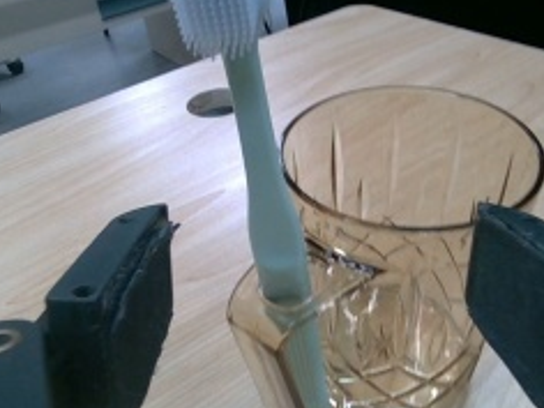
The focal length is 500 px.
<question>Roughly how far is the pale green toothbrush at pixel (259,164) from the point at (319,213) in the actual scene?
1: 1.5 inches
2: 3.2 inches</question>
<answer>1</answer>
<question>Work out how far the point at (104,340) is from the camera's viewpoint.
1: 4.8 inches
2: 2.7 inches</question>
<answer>2</answer>
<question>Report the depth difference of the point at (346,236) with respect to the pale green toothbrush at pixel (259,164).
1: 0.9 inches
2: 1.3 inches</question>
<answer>2</answer>
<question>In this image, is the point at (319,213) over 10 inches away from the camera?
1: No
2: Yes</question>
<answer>1</answer>
